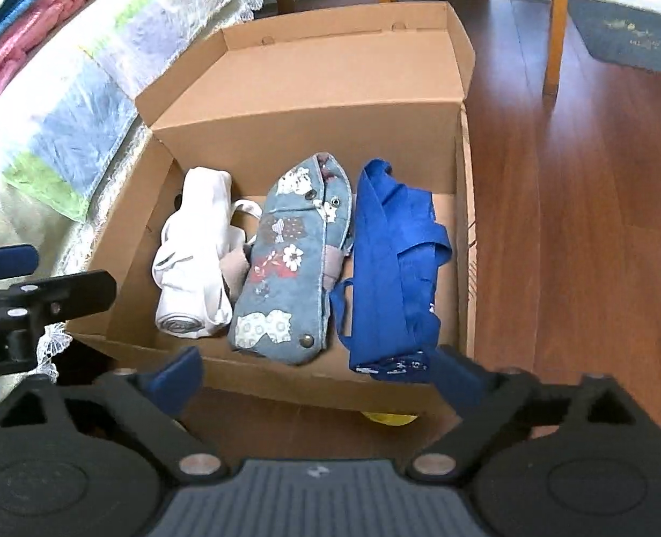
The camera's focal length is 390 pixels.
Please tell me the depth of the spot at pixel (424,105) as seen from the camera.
33.1cm

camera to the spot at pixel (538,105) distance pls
72.0cm

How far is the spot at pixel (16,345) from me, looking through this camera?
10.5cm

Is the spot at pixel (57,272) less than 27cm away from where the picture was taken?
nope

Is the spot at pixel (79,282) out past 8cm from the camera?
yep

